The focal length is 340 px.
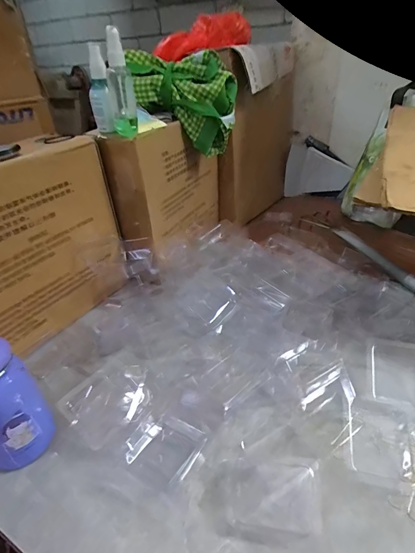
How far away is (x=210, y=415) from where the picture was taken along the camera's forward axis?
0.414 m

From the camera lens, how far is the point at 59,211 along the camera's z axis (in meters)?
0.502

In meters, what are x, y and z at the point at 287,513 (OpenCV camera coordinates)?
(0.078, 0.230, 0.326)

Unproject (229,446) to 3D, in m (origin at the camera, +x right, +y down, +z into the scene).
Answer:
(0.025, 0.195, 0.386)

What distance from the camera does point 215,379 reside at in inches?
17.40

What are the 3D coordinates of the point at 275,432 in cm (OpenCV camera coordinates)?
(8.1, 18.4, 39.7)

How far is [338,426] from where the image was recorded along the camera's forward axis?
1.293ft

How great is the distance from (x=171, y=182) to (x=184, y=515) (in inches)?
19.82

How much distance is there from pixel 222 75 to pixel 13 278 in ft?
1.541

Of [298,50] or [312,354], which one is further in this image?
[298,50]

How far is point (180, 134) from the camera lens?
24.09 inches

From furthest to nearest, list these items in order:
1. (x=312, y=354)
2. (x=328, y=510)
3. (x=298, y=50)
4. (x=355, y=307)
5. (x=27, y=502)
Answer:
1. (x=298, y=50)
2. (x=355, y=307)
3. (x=312, y=354)
4. (x=27, y=502)
5. (x=328, y=510)

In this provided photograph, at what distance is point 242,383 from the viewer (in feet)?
1.456

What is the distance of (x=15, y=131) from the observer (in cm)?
60.9

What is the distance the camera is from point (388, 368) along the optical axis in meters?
0.444

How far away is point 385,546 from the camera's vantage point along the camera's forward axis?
303 millimetres

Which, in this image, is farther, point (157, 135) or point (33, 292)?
point (157, 135)

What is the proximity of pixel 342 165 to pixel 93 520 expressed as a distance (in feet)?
3.222

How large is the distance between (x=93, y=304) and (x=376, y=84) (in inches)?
33.35

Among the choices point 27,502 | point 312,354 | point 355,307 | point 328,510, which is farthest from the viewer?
point 355,307

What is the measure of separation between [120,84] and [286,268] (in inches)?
15.43

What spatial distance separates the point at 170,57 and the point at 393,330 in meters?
0.666

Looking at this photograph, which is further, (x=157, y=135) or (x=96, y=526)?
(x=157, y=135)
